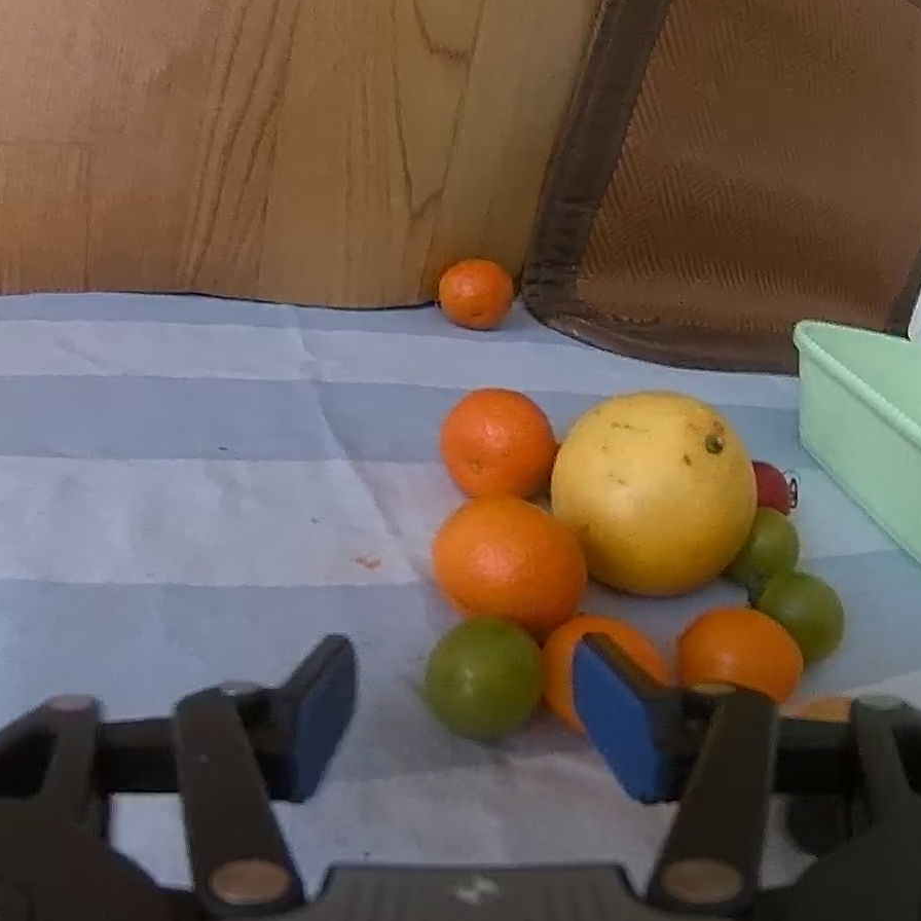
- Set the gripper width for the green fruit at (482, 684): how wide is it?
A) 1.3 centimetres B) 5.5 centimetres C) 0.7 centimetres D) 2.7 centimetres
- D
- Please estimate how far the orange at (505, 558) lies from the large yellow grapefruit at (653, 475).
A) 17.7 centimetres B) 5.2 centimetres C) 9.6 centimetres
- B
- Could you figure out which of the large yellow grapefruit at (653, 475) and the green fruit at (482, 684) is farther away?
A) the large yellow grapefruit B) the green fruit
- A
